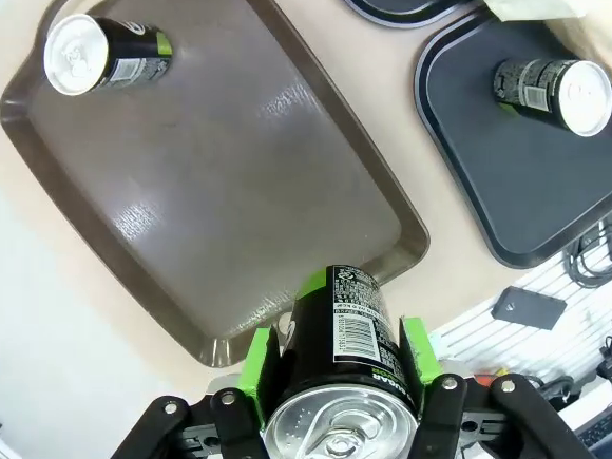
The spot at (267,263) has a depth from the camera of 381 mm.
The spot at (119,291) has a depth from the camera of 403 mm.
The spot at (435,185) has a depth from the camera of 346 mm.
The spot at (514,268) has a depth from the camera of 374 mm.
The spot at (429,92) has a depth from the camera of 309 mm.
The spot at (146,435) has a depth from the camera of 86 mm.
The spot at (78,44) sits 187 mm from the camera.
